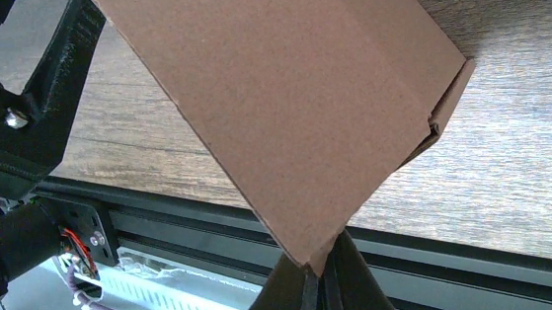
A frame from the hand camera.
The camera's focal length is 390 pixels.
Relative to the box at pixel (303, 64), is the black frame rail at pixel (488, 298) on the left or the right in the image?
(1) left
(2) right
2

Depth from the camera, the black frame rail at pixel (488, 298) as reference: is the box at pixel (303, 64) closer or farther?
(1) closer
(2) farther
1

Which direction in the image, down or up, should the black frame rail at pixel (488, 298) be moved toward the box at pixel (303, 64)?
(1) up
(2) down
1

